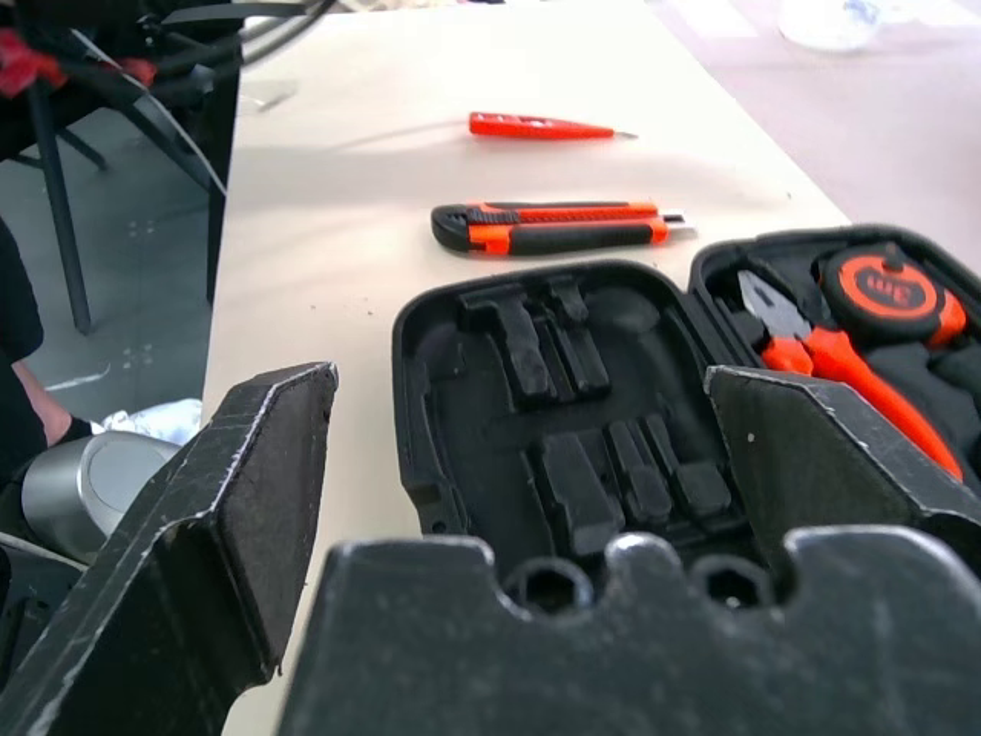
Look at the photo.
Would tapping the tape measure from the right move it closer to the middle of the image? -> yes
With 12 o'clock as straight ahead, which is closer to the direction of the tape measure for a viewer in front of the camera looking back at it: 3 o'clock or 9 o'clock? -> 9 o'clock
